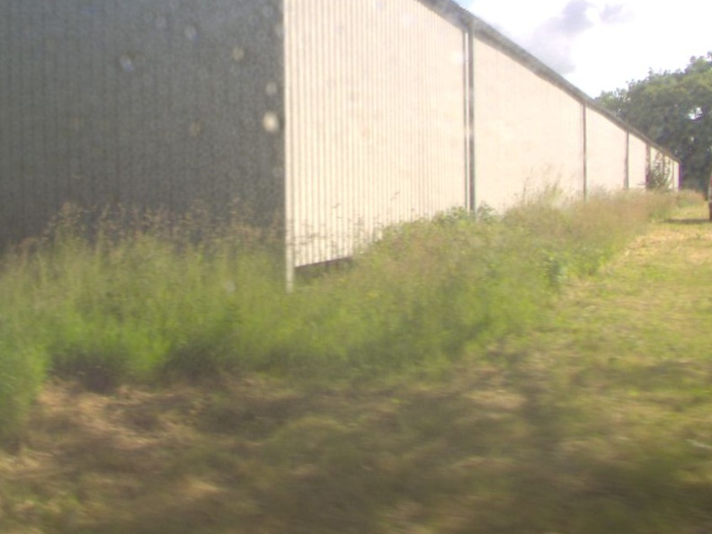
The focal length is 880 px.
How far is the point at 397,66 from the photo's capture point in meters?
12.6

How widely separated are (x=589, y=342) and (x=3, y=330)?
489 centimetres

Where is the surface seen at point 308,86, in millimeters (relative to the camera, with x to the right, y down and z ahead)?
(-522, -1906, 9648)

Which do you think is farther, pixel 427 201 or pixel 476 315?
pixel 427 201

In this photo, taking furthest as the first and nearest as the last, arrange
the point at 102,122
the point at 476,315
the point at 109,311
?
the point at 102,122 > the point at 476,315 > the point at 109,311

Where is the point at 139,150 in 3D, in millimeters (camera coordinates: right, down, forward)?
(-2478, -1285, 9871)

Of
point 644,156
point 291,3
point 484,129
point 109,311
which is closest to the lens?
point 109,311

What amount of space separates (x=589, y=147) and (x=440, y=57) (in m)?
18.5

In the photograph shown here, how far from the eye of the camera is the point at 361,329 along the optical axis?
7034 millimetres

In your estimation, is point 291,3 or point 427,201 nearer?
point 291,3

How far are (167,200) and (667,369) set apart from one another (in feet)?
17.5

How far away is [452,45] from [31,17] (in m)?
7.53

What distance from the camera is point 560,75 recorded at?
24.7 m

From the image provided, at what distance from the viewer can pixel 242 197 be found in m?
9.50

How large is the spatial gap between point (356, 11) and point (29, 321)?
6498mm

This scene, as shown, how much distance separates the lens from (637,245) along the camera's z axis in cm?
2002

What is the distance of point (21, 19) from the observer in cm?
1033

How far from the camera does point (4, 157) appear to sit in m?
10.6

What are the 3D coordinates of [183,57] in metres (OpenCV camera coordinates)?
(-1.91, -2.25, 9.58)

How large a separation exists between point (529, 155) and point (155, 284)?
1591 centimetres

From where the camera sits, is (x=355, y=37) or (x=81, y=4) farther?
(x=355, y=37)

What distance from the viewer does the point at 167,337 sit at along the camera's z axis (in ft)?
20.9

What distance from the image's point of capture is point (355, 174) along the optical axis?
11111 mm
